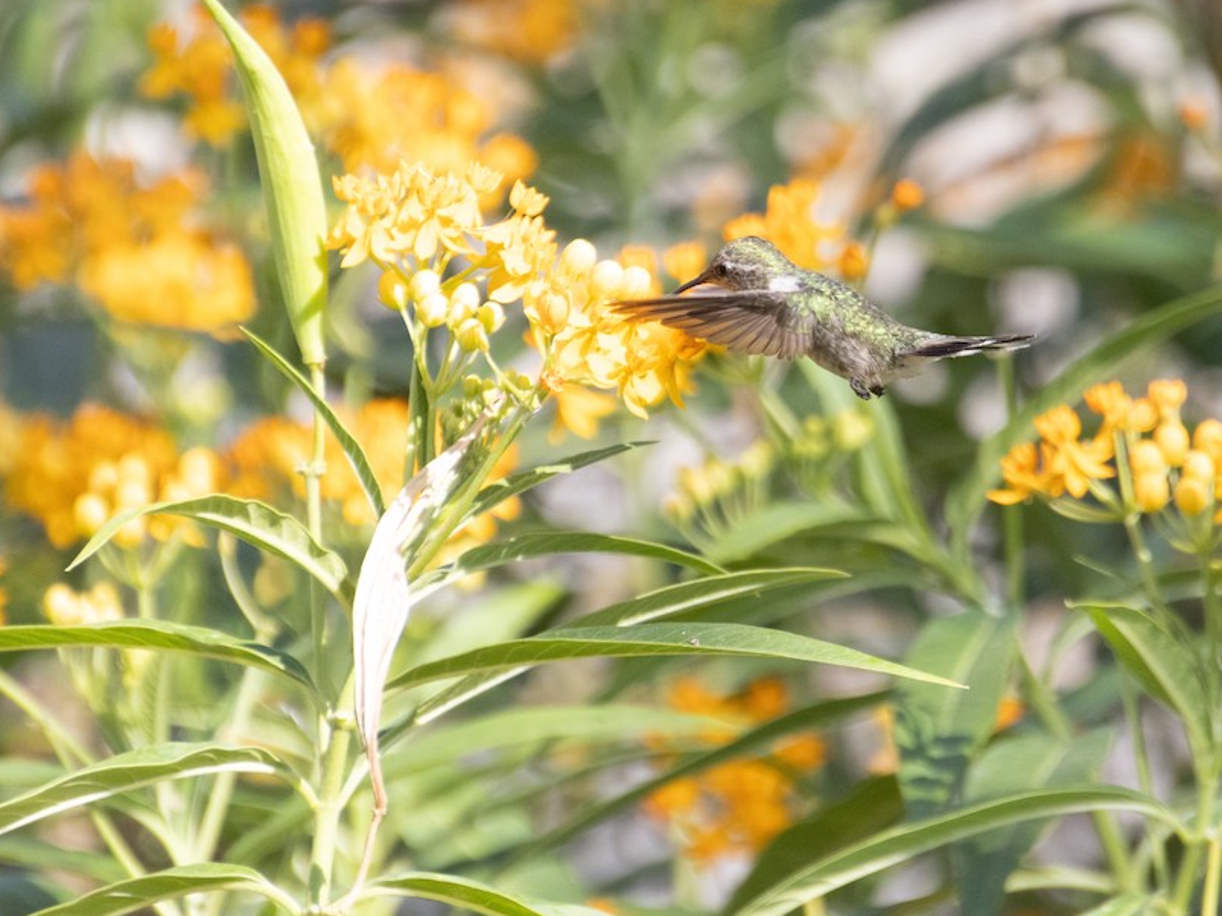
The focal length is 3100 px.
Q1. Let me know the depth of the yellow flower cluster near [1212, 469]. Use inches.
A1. 26.9 inches

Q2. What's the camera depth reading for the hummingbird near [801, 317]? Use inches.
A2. 28.4 inches

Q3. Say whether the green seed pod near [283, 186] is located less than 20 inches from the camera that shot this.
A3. nope

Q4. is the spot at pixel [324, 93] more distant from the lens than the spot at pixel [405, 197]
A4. yep

